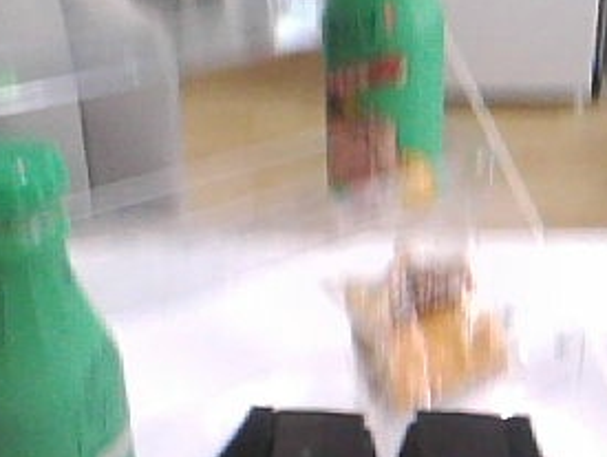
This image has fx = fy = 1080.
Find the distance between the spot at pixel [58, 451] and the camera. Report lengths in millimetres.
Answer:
Roughly 420mm
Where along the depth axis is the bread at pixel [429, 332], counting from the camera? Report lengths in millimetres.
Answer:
Roughly 557mm
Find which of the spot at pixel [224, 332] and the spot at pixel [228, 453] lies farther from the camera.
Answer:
The spot at pixel [224, 332]
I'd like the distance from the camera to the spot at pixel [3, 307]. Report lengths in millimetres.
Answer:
Roughly 403mm
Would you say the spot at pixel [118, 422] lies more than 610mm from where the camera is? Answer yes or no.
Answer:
No
